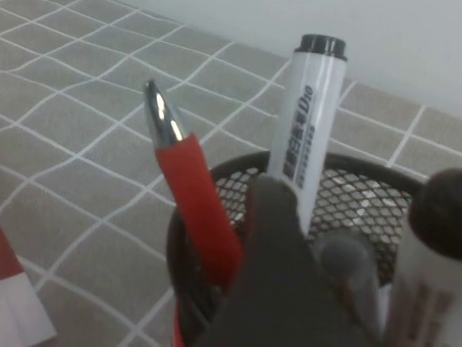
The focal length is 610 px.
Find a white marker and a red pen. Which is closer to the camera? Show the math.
White marker: at (305, 126), depth ≈ 17.8 cm
Red pen: at (193, 184), depth ≈ 15.7 cm
Comparison: 15.7 < 17.8
Closer: red pen
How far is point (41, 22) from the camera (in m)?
0.494
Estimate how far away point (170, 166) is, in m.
0.156
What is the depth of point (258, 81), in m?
0.444
